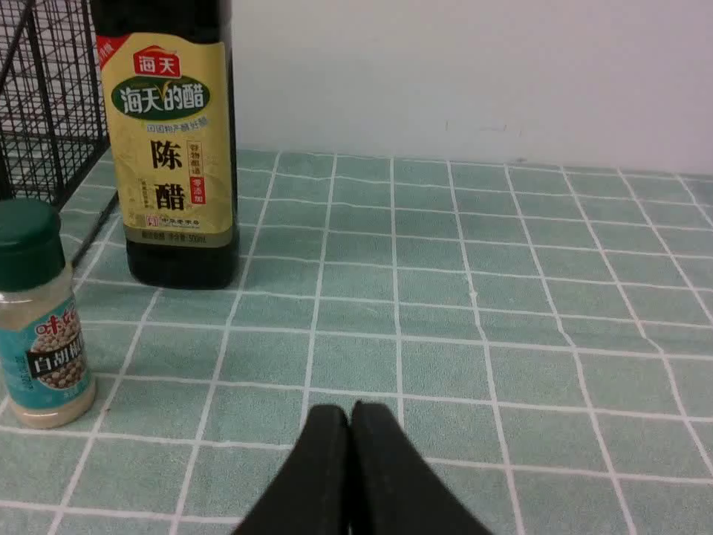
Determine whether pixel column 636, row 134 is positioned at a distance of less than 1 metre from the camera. yes
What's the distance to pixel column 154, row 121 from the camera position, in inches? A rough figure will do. It's 14 inches away.
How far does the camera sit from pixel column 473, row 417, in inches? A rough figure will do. The depth is 13 inches.
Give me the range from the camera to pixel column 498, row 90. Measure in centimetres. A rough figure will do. Approximately 57 centimetres.
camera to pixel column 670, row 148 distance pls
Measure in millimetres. It's about 599 millimetres away.
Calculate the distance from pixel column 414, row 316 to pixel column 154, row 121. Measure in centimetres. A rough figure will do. I'd say 19 centimetres.
